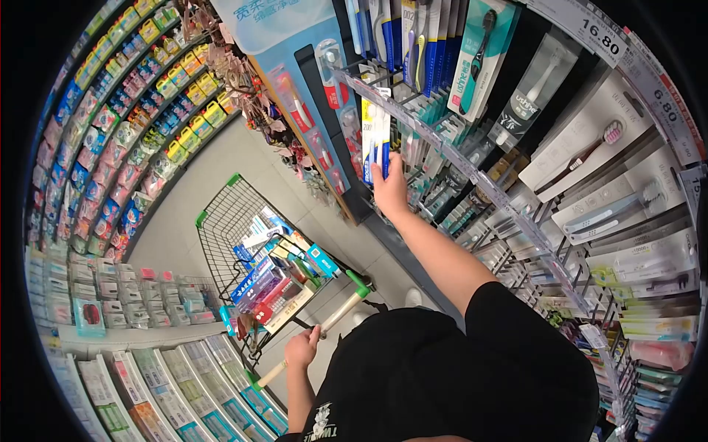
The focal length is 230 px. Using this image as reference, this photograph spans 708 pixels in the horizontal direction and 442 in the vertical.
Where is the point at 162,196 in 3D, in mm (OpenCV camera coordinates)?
(-2873, -445, 2087)

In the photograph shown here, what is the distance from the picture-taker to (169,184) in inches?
80.80

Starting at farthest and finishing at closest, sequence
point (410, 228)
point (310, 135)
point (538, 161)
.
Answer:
1. point (310, 135)
2. point (410, 228)
3. point (538, 161)

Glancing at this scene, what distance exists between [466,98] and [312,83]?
359 millimetres

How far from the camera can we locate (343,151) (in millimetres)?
769

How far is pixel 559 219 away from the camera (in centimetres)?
25.4

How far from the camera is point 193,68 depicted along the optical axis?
128.8cm

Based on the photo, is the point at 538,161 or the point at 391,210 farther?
the point at 391,210

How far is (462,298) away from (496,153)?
288mm

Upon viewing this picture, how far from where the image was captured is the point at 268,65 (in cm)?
32.6

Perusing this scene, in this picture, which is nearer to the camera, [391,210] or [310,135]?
[391,210]

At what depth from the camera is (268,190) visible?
1908 millimetres

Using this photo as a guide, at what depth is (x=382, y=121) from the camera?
0.424 metres

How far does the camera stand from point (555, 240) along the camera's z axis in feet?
1.108

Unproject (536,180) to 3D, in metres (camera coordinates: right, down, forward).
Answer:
(0.240, -0.070, 0.258)

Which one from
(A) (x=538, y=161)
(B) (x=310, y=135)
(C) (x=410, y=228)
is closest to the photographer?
(A) (x=538, y=161)

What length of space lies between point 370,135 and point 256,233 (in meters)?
0.936

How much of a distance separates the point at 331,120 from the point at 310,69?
205 millimetres

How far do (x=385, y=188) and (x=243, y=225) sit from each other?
1.084 meters

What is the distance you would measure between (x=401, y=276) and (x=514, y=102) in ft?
4.668

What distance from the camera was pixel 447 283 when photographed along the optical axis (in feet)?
1.335

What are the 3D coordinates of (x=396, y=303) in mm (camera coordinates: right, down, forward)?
(180, 516, 1497)
